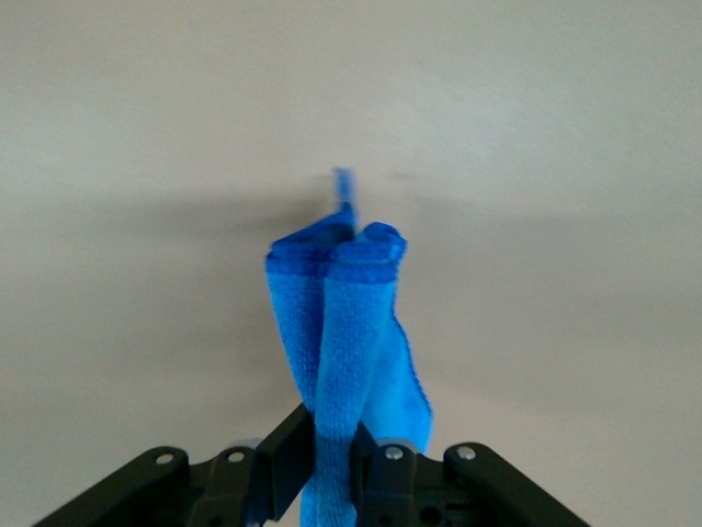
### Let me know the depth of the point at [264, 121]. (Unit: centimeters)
Approximately 29.7 cm

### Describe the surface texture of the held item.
It has a soft, fuzzy, looped-looking texture.

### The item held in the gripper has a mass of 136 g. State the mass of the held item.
136 g

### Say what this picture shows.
A black two-fingered gripper holds a bunched-up blue towel in front of a plain, pale surface.

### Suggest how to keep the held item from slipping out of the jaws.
Keep the jaws firmly closed on it.

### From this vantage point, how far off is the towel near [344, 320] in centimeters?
Approximately 12.1 cm

